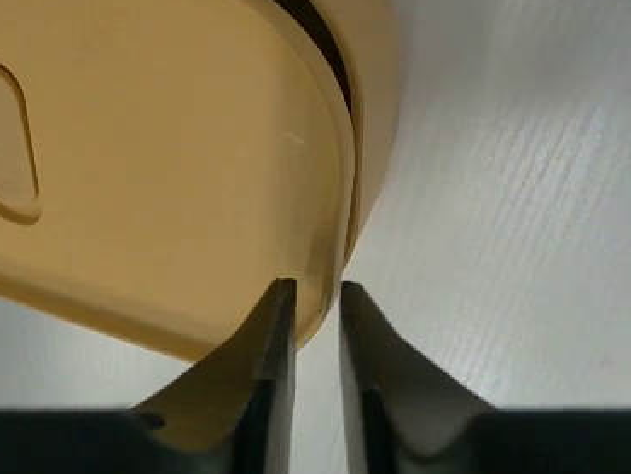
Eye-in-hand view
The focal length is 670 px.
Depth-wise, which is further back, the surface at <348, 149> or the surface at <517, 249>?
the surface at <517, 249>
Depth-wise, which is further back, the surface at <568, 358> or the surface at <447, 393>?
the surface at <568, 358>
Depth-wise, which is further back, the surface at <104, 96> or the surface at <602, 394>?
the surface at <602, 394>
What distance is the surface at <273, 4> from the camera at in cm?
12.6 centimetres
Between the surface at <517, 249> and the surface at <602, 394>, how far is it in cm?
6.0 centimetres
